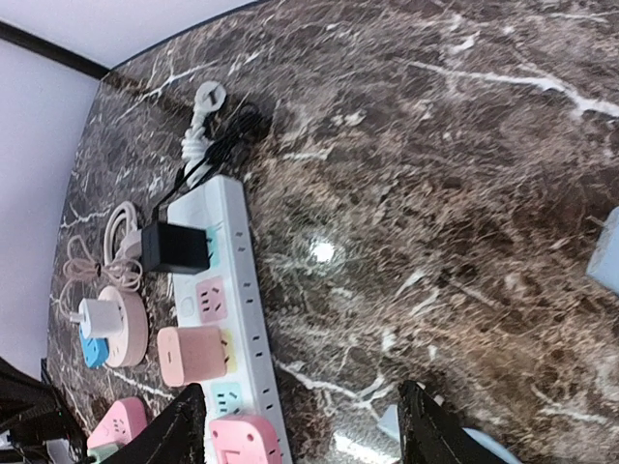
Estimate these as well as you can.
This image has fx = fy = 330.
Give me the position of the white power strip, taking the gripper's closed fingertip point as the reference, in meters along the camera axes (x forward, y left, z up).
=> [0.173, 0.072, 0.073]
